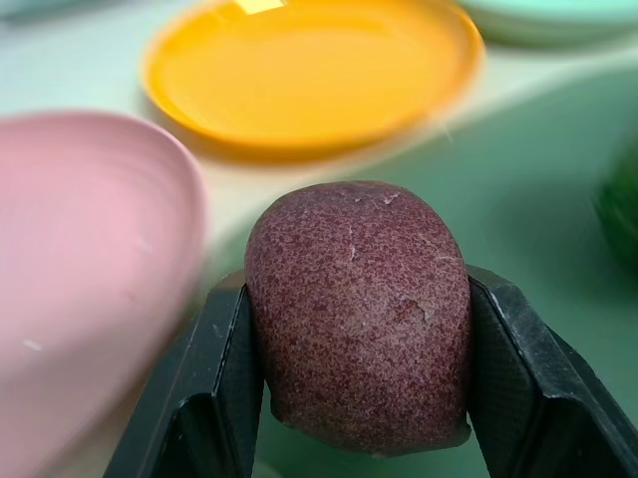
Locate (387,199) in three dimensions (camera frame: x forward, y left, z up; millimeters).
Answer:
(89, -15, 9)

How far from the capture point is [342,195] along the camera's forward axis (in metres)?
0.09

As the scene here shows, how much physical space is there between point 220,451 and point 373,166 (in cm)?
14.9

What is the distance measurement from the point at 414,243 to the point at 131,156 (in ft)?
0.56

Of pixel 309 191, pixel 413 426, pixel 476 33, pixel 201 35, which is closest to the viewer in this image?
pixel 413 426

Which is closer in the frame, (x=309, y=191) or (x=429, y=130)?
(x=309, y=191)

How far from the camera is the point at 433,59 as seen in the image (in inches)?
9.60

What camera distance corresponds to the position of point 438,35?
0.840 ft

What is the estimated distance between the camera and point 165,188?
0.18 metres

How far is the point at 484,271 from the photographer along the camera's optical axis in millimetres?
87

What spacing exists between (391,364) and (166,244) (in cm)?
12.2

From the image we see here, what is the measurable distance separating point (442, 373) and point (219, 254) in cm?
10.9

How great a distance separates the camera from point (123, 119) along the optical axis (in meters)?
0.21

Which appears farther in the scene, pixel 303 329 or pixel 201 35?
pixel 201 35

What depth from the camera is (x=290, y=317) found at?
2.94 inches

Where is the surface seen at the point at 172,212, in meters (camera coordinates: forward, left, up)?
(0.172, 0.064, 0.012)

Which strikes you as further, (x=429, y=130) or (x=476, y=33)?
(x=476, y=33)

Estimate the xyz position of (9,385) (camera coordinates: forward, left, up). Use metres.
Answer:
(0.129, 0.103, -0.049)

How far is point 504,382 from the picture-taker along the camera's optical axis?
0.07 metres

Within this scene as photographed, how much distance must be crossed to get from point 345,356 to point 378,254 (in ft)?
0.07

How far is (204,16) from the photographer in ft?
0.95

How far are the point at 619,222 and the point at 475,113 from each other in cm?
11.1

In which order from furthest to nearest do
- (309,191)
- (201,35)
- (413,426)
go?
(201,35) > (309,191) > (413,426)
